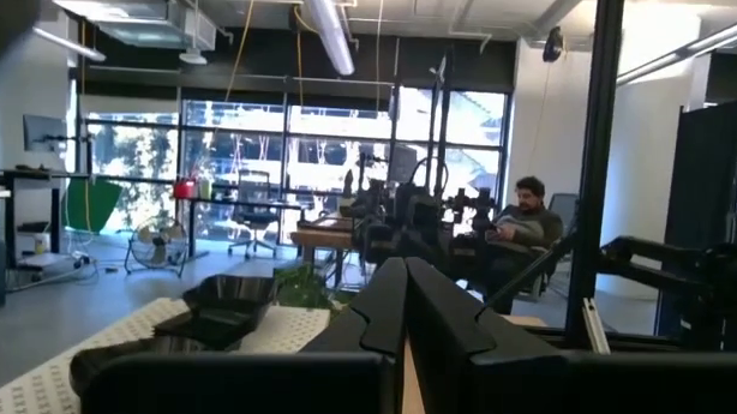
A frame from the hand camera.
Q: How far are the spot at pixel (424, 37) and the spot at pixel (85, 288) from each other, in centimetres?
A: 429.2 cm
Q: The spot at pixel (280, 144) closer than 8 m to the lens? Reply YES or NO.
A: YES
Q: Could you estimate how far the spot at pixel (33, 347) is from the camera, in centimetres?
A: 226.6 cm
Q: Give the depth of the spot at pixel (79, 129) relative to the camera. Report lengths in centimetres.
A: 458.2 cm
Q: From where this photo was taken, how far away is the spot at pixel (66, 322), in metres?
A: 2.660 m
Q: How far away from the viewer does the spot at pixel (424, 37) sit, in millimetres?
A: 4574 mm
